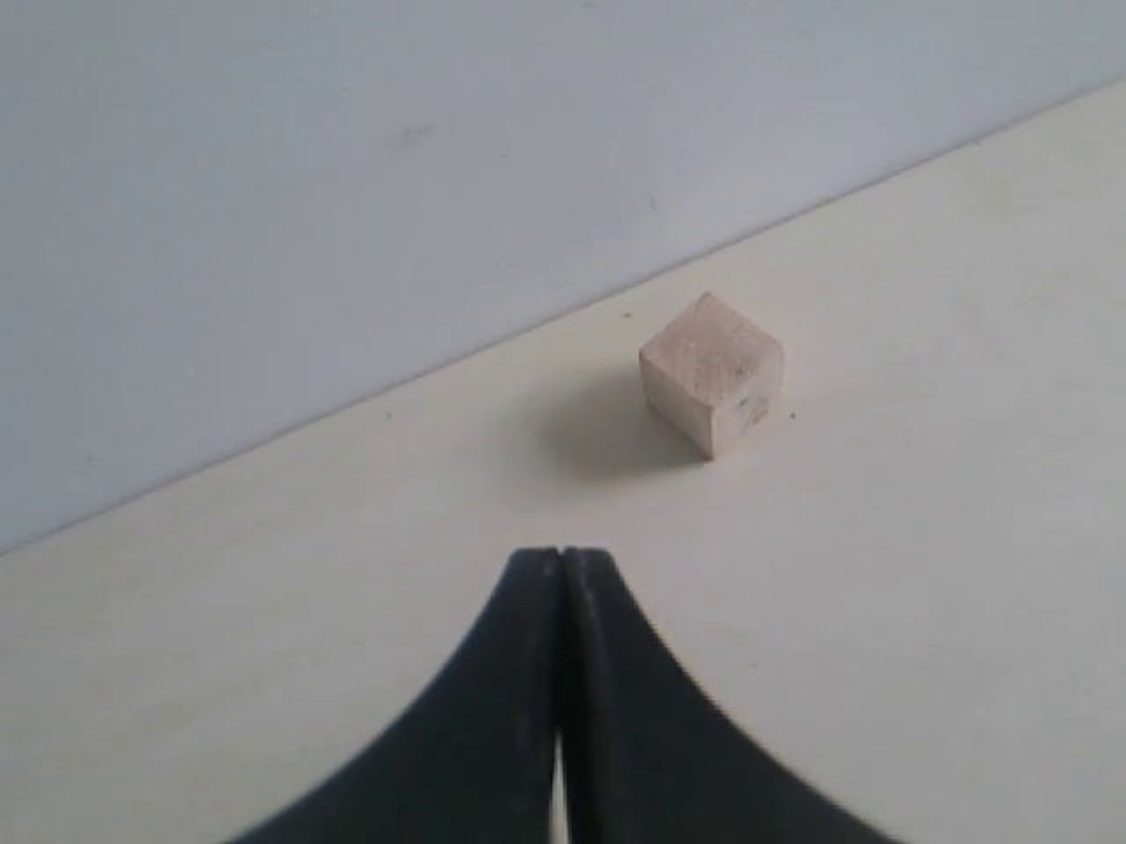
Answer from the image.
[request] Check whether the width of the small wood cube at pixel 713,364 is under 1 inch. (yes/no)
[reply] No.
